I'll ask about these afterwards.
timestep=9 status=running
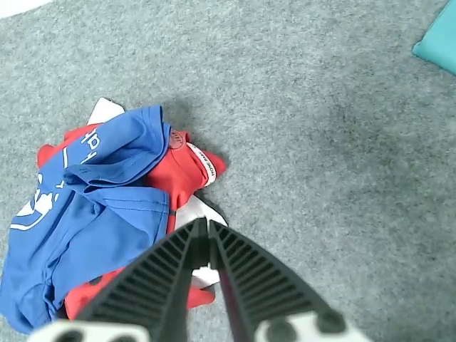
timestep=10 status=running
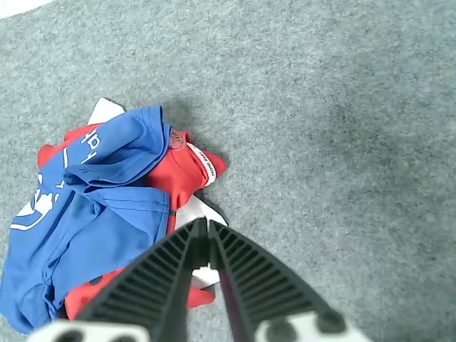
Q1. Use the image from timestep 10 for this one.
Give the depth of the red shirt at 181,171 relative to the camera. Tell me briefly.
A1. I'd estimate 27.6 cm.

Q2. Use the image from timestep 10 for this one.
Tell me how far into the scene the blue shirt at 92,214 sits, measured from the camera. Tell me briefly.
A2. The depth is 28.0 cm.

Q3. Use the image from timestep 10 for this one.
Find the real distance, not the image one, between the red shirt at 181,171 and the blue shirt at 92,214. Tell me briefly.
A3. Straight line: 8.6 cm.

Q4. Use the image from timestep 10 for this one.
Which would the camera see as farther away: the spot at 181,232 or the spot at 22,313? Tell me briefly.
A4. The spot at 22,313 is the farther one.

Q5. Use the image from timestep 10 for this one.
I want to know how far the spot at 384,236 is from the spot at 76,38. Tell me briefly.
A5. Estimated: 41.9 cm.

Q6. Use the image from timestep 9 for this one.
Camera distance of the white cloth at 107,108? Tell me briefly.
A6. Maybe 37.2 cm.

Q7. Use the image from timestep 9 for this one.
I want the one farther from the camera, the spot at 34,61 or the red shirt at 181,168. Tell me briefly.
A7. That would be the spot at 34,61.

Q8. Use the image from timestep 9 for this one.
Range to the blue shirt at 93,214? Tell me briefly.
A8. 28.0 cm.

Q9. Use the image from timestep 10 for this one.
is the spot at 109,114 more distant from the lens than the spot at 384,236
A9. yes

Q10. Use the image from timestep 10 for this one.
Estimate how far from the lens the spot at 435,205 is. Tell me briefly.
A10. Roughly 26.9 cm.

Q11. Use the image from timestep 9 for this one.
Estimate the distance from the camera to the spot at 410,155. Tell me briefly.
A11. Looks like 28.1 cm.

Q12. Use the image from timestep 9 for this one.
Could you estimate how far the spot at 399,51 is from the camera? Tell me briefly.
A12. The spot at 399,51 sits about 29.9 cm away.

